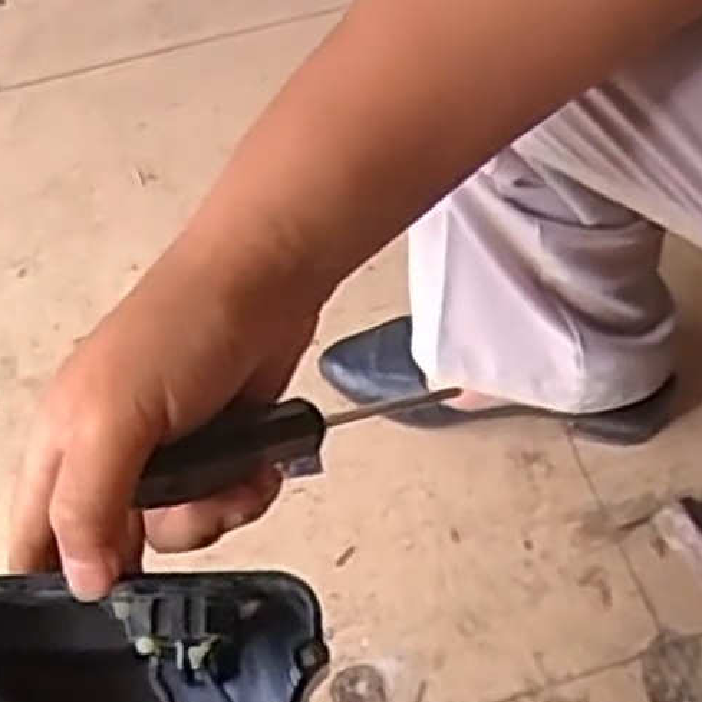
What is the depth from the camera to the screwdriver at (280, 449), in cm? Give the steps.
Edge pixels: (141, 473), (453, 399)
True size across the line of sight: about 11.6 cm
Size in the image = sqrt((453 - 141)^2 + (473 - 399)^2) = 321 px
Focal length: about 1100 px
Depth = focal length * true size / size in the image = 1100 * 11.6 / 321 = 39.8 cm
